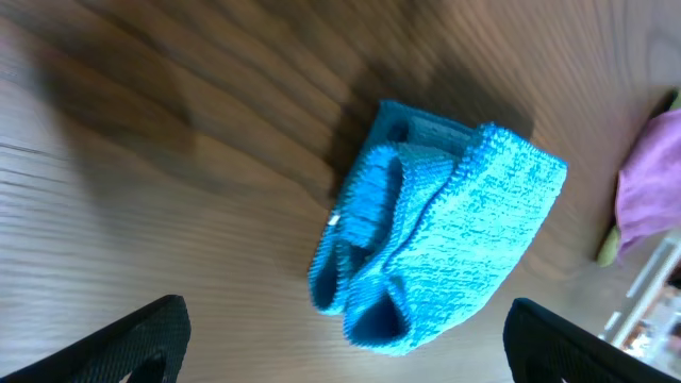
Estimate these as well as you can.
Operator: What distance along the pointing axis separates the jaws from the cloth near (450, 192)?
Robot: 61 mm
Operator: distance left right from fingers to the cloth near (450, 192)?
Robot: right 46 mm
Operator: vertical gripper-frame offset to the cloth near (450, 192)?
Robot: up 8 mm
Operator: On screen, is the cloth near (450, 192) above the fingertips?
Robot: yes
